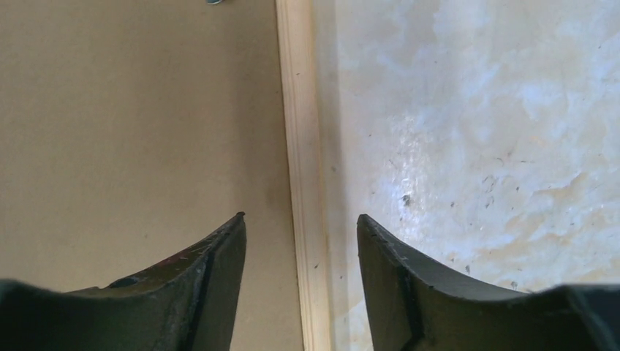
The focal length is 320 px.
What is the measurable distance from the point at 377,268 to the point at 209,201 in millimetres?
108

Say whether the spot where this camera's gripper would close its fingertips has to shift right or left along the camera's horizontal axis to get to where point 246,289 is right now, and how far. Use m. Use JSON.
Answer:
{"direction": "left", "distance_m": 0.035}

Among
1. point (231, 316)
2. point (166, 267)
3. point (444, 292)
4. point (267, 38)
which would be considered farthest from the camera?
point (267, 38)

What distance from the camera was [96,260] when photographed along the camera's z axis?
187 millimetres

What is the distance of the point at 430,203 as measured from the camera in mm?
176

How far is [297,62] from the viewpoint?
16.2 cm

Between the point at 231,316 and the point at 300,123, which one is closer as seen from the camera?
the point at 231,316

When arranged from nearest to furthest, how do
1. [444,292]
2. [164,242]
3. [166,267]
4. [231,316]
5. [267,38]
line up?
[444,292] → [166,267] → [231,316] → [267,38] → [164,242]

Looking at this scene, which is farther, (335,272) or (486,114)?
(335,272)

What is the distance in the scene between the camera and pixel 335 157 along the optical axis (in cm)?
17.2

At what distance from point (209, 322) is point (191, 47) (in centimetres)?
13.4

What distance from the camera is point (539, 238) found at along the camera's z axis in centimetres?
17.8

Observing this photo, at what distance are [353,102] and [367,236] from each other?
75 mm

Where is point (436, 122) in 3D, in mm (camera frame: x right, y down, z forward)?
(67, -29, 167)

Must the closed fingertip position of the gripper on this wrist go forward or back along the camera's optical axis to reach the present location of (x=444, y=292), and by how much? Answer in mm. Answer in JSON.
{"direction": "back", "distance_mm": 85}

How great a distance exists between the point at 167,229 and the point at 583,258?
0.241 m

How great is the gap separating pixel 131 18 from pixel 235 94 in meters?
0.065

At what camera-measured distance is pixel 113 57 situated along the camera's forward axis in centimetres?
16.4

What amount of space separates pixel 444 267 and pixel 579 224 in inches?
5.65

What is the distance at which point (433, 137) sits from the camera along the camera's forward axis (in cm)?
16.9

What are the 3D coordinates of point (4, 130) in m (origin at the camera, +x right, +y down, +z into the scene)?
(-0.170, -0.026, 0.174)

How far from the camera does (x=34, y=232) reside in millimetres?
185

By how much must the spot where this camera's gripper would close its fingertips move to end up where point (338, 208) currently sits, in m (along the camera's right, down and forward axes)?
(0.020, -0.003, 0.029)

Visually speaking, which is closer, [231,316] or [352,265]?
[231,316]

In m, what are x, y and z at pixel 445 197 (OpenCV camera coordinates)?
(0.075, 0.011, 0.175)

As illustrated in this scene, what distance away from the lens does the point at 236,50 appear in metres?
0.162

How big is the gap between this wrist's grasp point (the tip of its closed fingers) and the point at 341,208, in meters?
0.036
